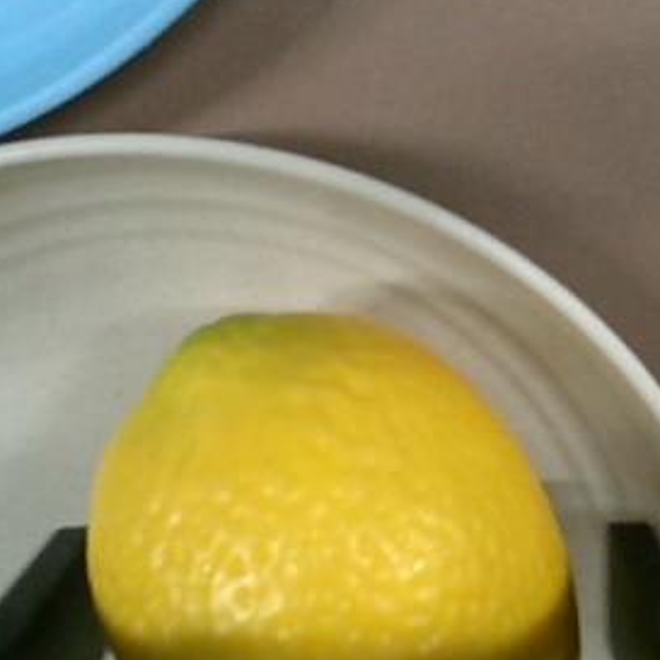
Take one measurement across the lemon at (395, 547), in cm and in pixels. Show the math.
True span: about 6.4 cm
Endpoints: (90, 547), (564, 547)
Apparent span = 564 - 90 = 474 px
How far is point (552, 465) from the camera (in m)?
0.159
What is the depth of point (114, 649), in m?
0.121
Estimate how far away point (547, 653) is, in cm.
12.3
